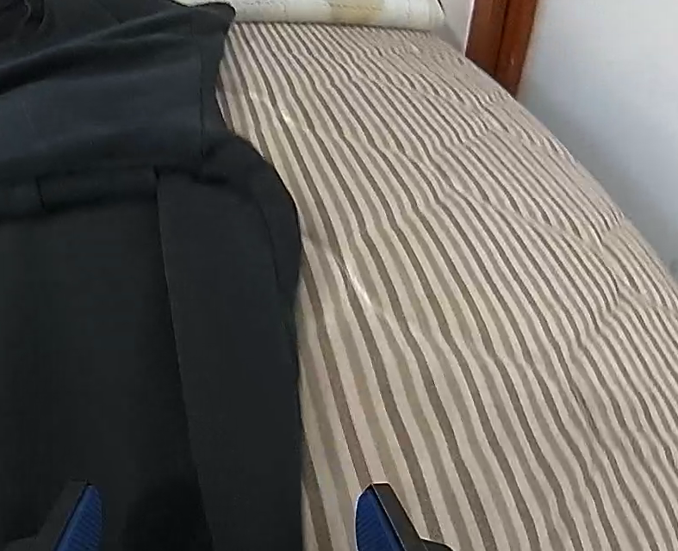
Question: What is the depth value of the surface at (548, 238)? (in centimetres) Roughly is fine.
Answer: roughly 26 centimetres

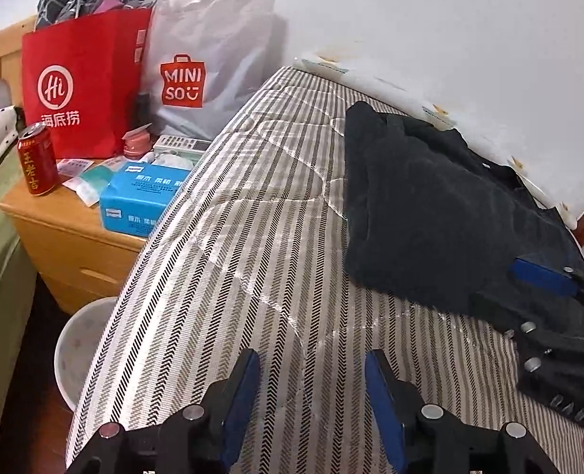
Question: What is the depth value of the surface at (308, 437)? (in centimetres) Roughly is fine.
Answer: roughly 10 centimetres

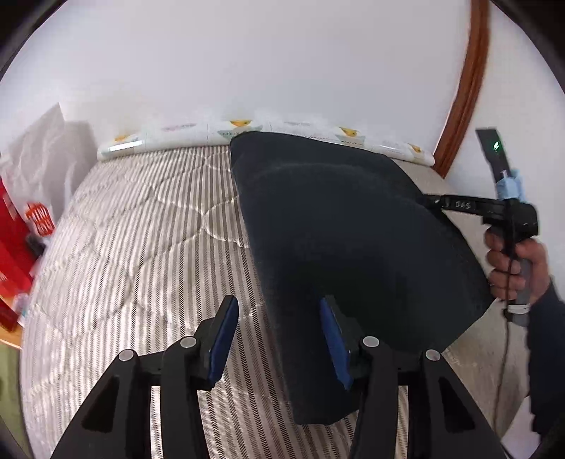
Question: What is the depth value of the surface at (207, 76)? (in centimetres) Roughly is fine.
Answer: roughly 31 centimetres

